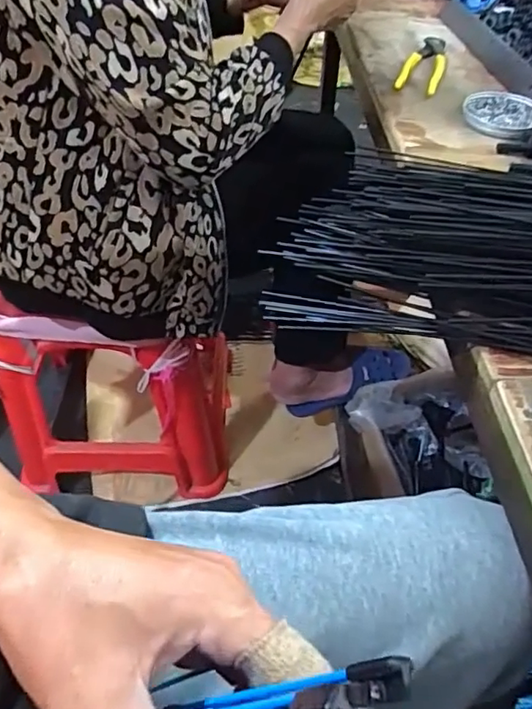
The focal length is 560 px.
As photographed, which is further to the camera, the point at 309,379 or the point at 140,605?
the point at 309,379

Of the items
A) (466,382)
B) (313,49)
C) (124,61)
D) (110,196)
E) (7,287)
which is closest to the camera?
(466,382)

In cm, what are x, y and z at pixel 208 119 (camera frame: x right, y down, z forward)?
(-5.8, -23.7, 54.7)

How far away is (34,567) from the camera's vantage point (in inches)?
8.21

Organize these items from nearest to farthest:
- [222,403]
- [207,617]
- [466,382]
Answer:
1. [207,617]
2. [466,382]
3. [222,403]

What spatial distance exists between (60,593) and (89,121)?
52.6 centimetres

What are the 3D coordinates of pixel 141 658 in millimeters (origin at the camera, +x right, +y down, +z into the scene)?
(-40, 99, 194)

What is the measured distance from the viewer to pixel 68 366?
1.323m

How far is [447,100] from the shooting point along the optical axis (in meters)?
0.653

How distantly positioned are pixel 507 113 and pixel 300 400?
0.593 meters

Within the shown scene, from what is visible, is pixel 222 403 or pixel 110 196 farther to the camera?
pixel 222 403

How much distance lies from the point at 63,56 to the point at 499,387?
1.571ft

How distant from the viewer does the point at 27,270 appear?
691mm

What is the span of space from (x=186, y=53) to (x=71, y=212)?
0.224m

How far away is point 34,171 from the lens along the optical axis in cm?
60.7

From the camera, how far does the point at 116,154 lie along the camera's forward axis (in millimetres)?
614

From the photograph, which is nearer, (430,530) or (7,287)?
(430,530)

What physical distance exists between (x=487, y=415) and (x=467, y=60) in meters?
0.565

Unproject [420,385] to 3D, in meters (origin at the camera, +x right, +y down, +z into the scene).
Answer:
(0.274, 0.053, 0.995)

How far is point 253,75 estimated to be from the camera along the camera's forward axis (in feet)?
1.892

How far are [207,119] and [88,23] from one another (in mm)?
133

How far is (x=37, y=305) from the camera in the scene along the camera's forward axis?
2.409 feet

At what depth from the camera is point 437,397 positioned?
1.015m
